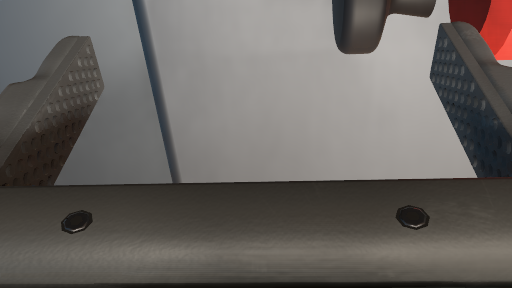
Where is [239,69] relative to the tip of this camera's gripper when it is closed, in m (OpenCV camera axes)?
(-0.010, -0.008, 0.078)

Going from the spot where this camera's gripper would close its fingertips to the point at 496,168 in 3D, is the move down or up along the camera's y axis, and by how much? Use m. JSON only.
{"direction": "down", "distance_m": 0.035}

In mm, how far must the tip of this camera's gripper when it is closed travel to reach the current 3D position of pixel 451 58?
58

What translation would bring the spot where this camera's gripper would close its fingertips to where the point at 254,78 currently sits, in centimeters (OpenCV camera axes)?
(-0.3, -0.4, 8.0)

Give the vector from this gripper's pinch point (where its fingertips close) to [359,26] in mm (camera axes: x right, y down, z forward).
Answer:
(32, -9, -3)

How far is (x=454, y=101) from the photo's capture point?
140 millimetres

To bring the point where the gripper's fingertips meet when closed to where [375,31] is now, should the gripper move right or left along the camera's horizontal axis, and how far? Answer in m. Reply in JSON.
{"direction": "right", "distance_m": 0.037}

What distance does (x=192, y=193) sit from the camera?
7.8cm

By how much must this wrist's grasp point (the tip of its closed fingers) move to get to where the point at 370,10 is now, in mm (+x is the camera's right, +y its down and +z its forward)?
(34, -13, -7)

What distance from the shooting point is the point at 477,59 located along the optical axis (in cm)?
13.2

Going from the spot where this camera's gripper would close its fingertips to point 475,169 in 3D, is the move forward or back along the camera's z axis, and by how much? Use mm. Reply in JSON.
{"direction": "back", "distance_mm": 36}

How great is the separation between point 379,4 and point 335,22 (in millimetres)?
31

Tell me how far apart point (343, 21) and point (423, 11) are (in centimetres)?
3.1

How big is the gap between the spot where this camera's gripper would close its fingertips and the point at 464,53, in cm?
6.2

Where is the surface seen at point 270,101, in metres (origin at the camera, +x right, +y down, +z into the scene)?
(0.007, -0.022, 0.250)

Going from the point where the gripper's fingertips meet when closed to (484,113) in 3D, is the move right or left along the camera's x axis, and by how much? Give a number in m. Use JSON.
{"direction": "right", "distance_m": 0.054}

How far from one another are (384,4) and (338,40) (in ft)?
0.08

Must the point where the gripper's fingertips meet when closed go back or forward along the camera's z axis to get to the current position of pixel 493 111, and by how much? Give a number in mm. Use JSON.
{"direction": "back", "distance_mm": 47}

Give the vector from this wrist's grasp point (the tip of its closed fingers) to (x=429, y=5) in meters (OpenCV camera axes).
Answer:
(0.057, -0.018, 0.005)

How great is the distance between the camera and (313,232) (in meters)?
0.07
